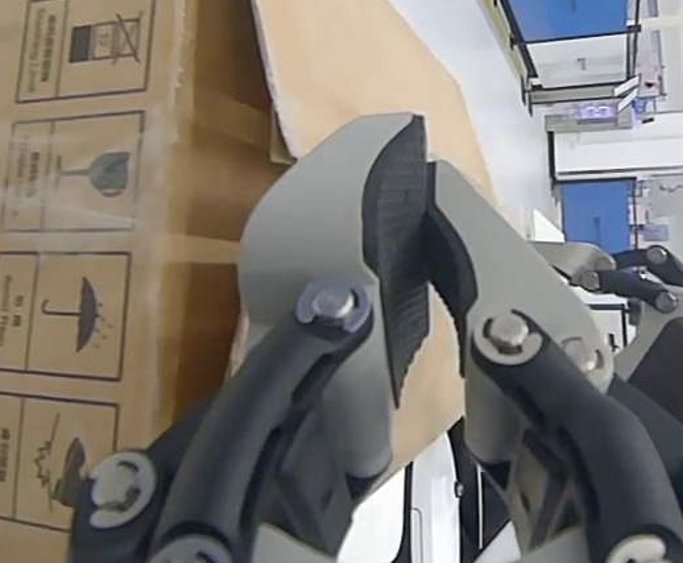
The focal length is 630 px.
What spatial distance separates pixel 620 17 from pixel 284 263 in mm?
5044

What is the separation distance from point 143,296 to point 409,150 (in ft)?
0.286

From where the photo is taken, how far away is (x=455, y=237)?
111 mm

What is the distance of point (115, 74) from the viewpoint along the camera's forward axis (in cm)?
17.8

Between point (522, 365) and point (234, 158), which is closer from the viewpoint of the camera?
point (522, 365)

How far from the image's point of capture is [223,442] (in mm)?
80

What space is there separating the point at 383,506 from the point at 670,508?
72.7 centimetres

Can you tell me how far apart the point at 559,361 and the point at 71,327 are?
140 mm

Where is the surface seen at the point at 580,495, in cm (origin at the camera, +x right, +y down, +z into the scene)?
(2.7, 2.4, 7.2)

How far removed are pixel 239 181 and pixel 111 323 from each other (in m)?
0.054

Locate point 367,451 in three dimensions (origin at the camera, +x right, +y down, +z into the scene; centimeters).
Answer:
(0.4, 2.5, 10.0)

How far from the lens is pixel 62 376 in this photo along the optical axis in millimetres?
181

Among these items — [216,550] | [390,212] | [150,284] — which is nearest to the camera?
[216,550]

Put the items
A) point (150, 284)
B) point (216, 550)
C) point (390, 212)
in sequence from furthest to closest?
point (150, 284)
point (390, 212)
point (216, 550)

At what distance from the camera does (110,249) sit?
17.7 cm

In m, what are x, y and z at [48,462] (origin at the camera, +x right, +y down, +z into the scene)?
(-0.075, 0.046, 0.182)

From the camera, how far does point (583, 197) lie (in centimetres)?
641.6

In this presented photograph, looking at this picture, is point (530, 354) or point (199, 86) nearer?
point (530, 354)

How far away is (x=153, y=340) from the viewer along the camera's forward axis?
6.73 inches

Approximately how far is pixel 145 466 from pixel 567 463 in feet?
0.163

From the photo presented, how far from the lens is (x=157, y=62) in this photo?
0.172 metres

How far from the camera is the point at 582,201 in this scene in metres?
6.422

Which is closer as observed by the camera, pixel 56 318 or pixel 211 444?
pixel 211 444
